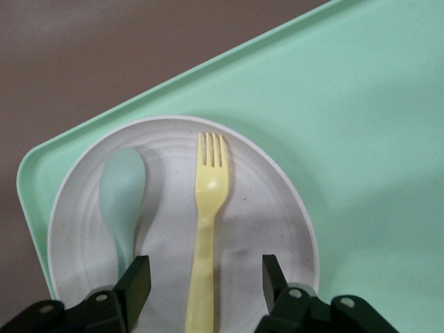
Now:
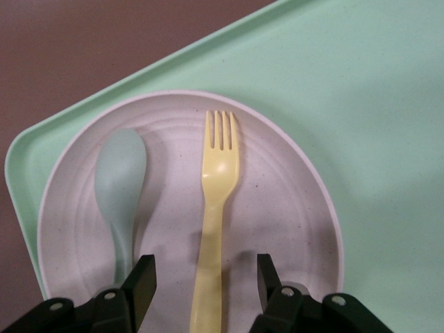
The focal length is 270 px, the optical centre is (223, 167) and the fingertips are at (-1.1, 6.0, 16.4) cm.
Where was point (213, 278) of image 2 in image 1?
[207, 281]
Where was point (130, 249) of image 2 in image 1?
[131, 256]
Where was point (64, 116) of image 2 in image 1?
[71, 134]
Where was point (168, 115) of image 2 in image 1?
[164, 135]
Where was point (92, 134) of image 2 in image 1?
[97, 153]
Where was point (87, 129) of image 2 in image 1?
[91, 149]
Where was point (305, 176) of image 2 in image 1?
[286, 192]
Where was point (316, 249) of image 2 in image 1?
[297, 255]
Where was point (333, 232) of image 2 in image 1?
[309, 241]
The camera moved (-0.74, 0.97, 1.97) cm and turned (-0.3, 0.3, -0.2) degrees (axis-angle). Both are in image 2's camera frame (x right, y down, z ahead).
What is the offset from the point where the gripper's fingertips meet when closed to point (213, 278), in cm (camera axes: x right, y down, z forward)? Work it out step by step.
In image 1: (207, 281)
Lens distortion: small
With the camera's turn undone = (207, 281) rotated by (0.3, -0.3, 0.2) degrees = (205, 279)
Disparity in x = 205 - 213 = -8 px, too small to triangulate
Depth ≈ 16.8 cm
Right of the camera = (x - centre x) * depth / focal length = (213 - 223) * 16.8 / 270 = -0.6 cm
Down from the camera = (y - centre y) * depth / focal length = (278 - 167) * 16.8 / 270 = 6.9 cm
From the fingertips = (right, down, depth) - fingertips = (-0.6, 6.9, 16.8) - (-1.1, 6.0, 16.4) = (0.5, 0.9, 0.4) cm
Would closing now pinch that exact spot? maybe
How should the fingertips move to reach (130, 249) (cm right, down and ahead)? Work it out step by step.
In image 1: (131, 256)
Lens distortion: small
With the camera's turn undone = (131, 256) rotated by (0.3, -0.3, 0.2) degrees = (129, 254)
Disparity in y = 254 - 249 = 5 px, too small to triangulate
Depth ≈ 18.5 cm
Right of the camera = (x - centre x) * depth / focal length = (130 - 223) * 18.5 / 270 = -6.4 cm
Down from the camera = (y - centre y) * depth / focal length = (249 - 167) * 18.5 / 270 = 5.6 cm
From the fingertips = (right, down, depth) - fingertips = (-6.4, 5.6, 18.5) - (-1.1, 6.0, 16.4) = (-5.3, -0.4, 2.1) cm
Would closing now pinch that exact spot? no
